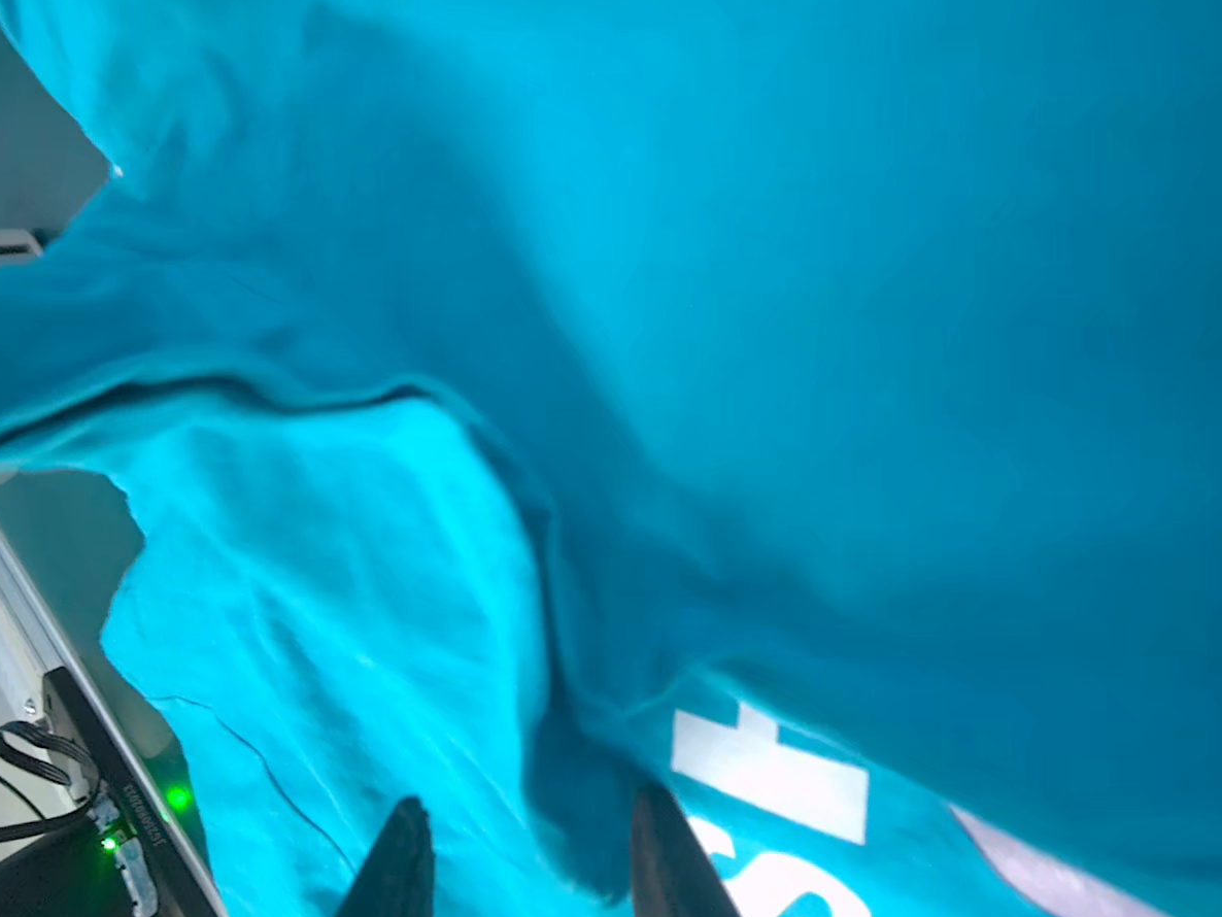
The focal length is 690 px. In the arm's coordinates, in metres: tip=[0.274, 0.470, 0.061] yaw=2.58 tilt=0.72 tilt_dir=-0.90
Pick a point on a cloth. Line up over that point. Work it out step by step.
Cloth: at (756, 335)
Going straight down, the gripper lands at: (640, 710)
Offset right in the image ≈ 0.018 m
Offset up in the image ≈ 0.063 m
Image right, in the arm's axes = (cos(yaw), sin(yaw)) = (cos(2.58), sin(2.58)) = (-0.846, 0.533)
Image up, in the arm's axes = (-sin(yaw), cos(yaw)) = (-0.533, -0.846)
Move = offset right * image right + offset up * image up = 0.018 * (-0.846, 0.533) + 0.063 * (-0.533, -0.846) = (-0.049, -0.044) m
Goal = tip + move = (0.274, 0.470) + (-0.049, -0.044) = (0.225, 0.426) m
Distance to move = sqrt((-0.049)^2 + (-0.044)^2) = 0.066 m
Lined up before the move (within 0.02 m)? 0.066 >= 0.02, so no
